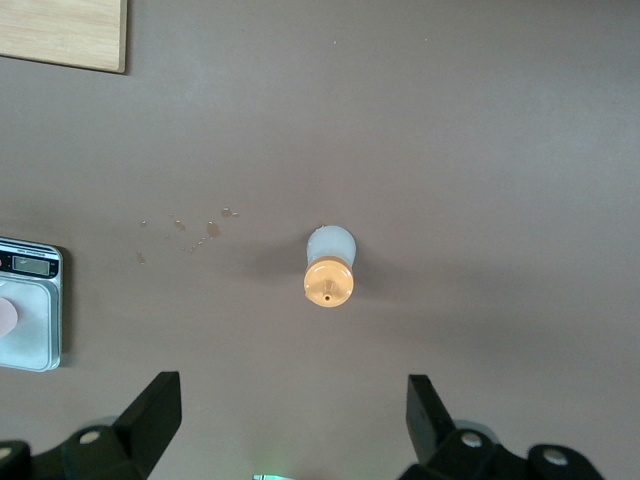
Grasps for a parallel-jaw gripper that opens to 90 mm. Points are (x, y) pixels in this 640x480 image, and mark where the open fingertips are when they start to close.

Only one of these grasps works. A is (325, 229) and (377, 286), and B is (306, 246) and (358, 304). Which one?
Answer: B

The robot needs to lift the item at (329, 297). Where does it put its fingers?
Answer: [[296, 277], [361, 281]]

